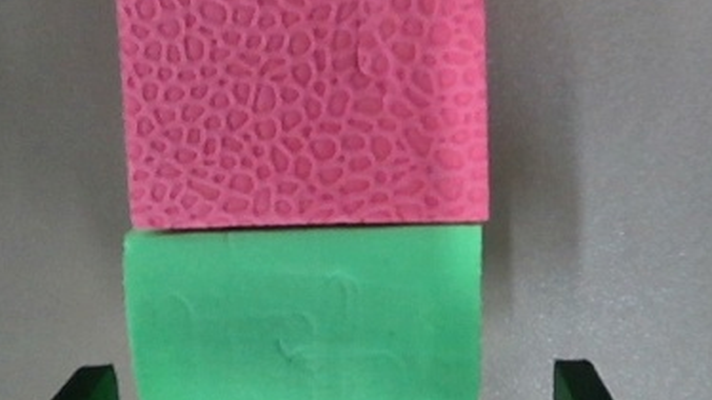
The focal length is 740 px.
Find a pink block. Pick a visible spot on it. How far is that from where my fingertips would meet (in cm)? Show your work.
Where the fingertips would meet: at (336, 376), depth: about 16.4 cm
Pink block: at (301, 27), depth: about 11.2 cm
Ahead = object depth - fingertip depth = 11.2 - 16.4 = -5.2 cm
Right of the fingertips: about -0.2 cm
Down from the fingertips: about -7.2 cm
Distance = sqrt(ahead^2 + right^2 + down^2) = sqrt((-5.2)^2 + (-0.2)^2 + (-7.2)^2) = 8.9 cm
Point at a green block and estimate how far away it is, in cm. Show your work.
Pixel: (307, 357)
Opposite edges: (139, 393), (476, 393)
Size in the image = 476 - 139 = 337 px
Real size: about 5.5 cm
Depth = focal length * real size / size in the image = 740 * 5.5 / 337 = 12.1 cm
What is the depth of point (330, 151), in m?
0.116
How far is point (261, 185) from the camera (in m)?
0.116
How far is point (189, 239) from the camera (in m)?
0.118
